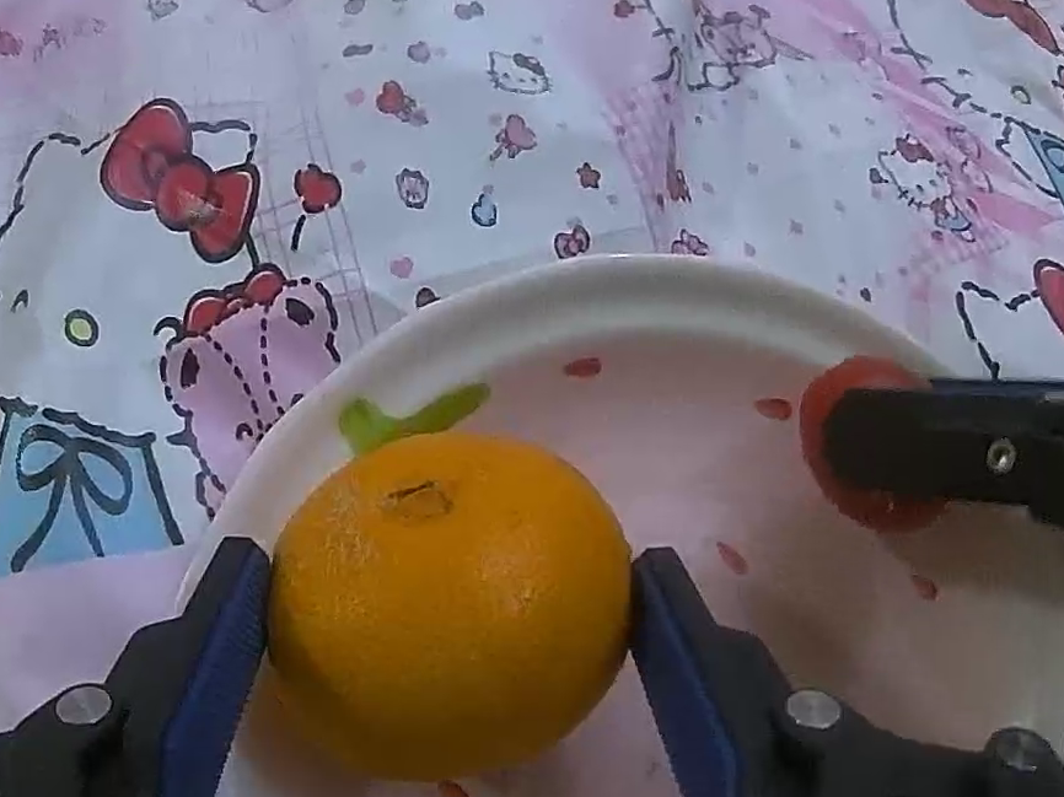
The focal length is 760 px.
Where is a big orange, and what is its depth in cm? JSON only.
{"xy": [447, 642], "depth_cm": 9.5}
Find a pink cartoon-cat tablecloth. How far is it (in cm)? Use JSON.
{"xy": [441, 10], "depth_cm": 20.4}
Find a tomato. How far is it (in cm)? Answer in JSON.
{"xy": [874, 512], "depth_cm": 12.8}
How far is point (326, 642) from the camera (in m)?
0.099
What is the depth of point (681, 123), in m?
0.200
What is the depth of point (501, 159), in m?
0.184
